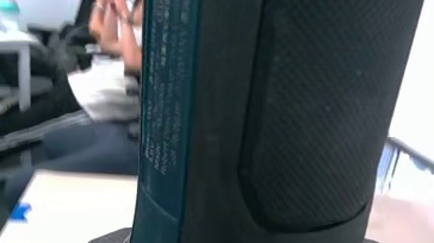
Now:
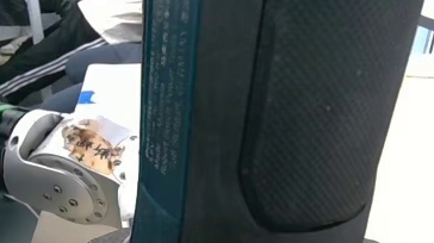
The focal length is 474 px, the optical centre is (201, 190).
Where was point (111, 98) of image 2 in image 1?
[47, 217]
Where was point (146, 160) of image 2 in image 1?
on the gripper
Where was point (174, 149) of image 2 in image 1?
on the gripper
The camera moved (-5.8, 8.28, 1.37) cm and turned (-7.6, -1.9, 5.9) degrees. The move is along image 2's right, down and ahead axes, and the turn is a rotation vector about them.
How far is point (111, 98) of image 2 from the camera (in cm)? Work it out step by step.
In image 1: (47, 217)
Lens distortion: small
Corrected for the turn = (47, 217) rotated by (7.6, 1.9, -5.9) degrees = (65, 169)
Parallax in y = 169 − 98 = 71 px
Pixels from centre = 169 − 190 = -21 px
Depth = (focal length × move down − pixels from centre × move ahead) ÷ parallax = (474 × 8.28 − (-21) × 1.37) ÷ 71 = (3924.72 − (-28.77)) ÷ 71 = 3953.49 ÷ 71 = 55.7 cm
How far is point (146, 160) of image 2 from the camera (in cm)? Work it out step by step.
In image 1: it moves with the camera, so can't triangulate
Depth by eye ≈ 6.8 cm
